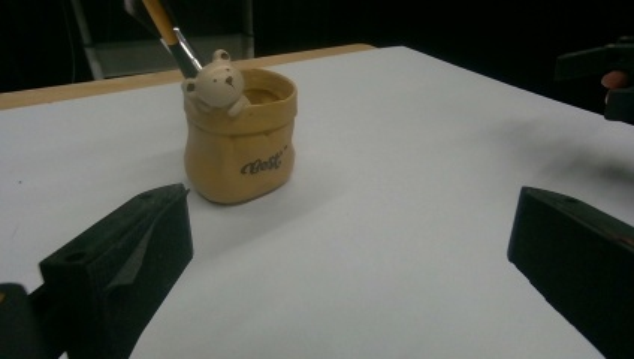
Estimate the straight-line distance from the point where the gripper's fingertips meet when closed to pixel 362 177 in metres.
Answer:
0.18

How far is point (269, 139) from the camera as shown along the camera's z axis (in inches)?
8.80

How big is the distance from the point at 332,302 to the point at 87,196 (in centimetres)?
19.1

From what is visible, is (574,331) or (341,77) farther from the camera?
(341,77)

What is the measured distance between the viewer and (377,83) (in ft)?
1.59

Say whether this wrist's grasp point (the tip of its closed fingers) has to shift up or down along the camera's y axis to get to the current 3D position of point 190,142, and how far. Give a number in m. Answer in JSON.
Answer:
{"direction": "up", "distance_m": 0.034}

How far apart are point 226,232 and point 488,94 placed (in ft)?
1.50

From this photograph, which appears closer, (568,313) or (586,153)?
(568,313)

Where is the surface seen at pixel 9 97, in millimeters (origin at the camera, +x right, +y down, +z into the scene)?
(-357, -95, 374)

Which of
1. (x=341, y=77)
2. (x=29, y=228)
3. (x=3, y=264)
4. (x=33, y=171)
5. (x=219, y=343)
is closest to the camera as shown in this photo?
(x=219, y=343)

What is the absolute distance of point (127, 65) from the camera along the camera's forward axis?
1.52 m

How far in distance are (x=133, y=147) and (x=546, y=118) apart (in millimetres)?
506

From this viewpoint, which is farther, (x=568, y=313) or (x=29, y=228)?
(x=29, y=228)

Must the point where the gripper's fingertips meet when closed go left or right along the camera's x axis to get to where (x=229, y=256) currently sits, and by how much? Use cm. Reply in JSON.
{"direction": "left", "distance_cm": 6.5}

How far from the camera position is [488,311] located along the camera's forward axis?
0.19 metres

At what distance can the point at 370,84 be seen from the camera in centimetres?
47.5

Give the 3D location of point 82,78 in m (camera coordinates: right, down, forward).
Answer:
(-1.062, -0.458, 1.455)

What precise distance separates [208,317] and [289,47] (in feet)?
6.57

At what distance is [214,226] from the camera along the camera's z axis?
223 mm

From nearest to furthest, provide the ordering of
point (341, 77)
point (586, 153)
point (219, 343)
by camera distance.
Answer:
point (219, 343) < point (586, 153) < point (341, 77)

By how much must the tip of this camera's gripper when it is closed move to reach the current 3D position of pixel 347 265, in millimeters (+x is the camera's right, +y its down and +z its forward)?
(10, 48, 95)

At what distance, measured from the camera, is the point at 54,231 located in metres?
0.21

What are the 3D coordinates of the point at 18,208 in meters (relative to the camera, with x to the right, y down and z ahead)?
(-0.202, 0.019, 0.218)

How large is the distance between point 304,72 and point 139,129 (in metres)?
0.26

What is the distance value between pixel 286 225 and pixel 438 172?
161 mm

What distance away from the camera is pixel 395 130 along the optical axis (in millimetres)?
368

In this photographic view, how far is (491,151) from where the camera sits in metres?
0.35
